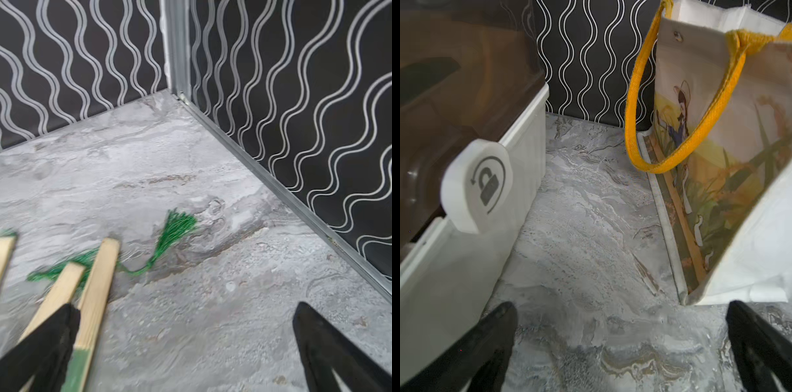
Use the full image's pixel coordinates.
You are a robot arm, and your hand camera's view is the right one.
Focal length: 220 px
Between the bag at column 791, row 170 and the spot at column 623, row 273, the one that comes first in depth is the bag at column 791, row 170.
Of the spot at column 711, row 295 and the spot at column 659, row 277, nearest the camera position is the spot at column 711, row 295.
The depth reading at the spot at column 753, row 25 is 27.3 cm.
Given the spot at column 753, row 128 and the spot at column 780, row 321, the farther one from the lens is the spot at column 780, row 321.
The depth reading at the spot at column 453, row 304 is 16.3 cm.
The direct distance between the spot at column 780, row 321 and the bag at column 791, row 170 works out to 21.3 cm.
